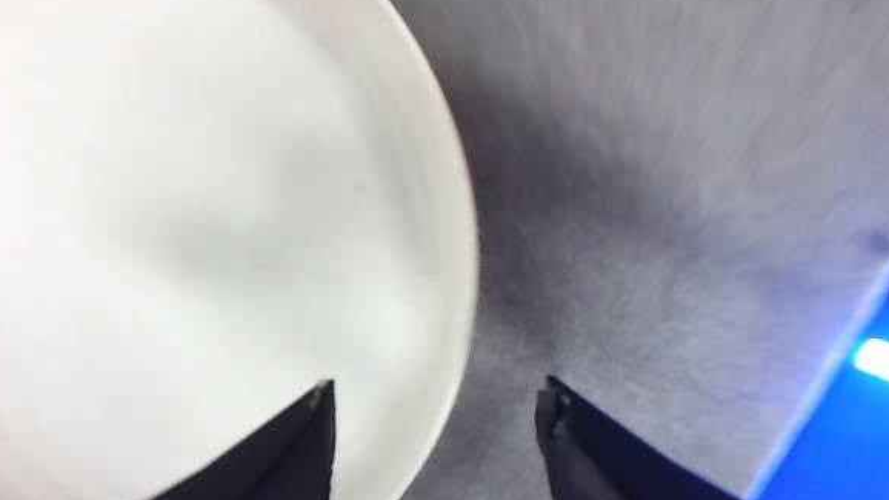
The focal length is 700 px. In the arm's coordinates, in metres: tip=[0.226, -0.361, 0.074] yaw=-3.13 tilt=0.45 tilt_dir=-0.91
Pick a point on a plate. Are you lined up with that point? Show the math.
Plate: at (206, 191)
Going straight down, the gripper lands at: (498, 359)
Gap right in the picture ≈ -0.077 m
Gap up in the picture ≈ 0.046 m
Picture right, in the arm's axes = (cos(yaw), sin(yaw)) = (cos(-3.13), sin(-3.13)) = (-1.000, -0.012)
Picture up, in the arm's axes = (-sin(yaw), cos(yaw)) = (0.012, -1.000)
Move = gap right · picture right + gap up · picture up = -0.077 · (-1.000, -0.012) + 0.046 · (0.012, -1.000) = (0.078, -0.045) m
Target = tip + move = (0.226, -0.361) + (0.078, -0.045) = (0.304, -0.406) m
Length of the move = √(0.078² + (-0.045)²) = 0.090 m
Lined up (within 0.02 m)? 0.090 ≥ 0.02, so no
